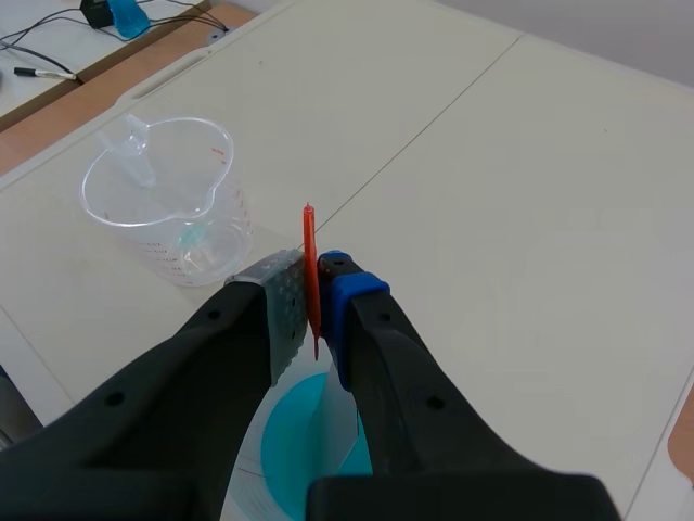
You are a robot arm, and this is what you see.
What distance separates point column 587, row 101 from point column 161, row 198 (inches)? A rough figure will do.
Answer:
Roughly 15 inches in a straight line.
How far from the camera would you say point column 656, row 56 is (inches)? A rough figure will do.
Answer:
19 inches or so.
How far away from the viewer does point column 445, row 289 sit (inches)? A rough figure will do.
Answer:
I'd estimate 11 inches.
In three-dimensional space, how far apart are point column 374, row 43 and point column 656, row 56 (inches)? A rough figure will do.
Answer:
That's roughly 13 inches.
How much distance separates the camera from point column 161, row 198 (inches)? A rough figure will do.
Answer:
Close to 12 inches.
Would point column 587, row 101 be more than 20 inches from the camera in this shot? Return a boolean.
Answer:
False
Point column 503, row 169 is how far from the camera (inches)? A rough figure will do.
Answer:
Roughly 13 inches from the viewpoint.
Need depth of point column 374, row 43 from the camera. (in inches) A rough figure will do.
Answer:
It's about 18 inches away.
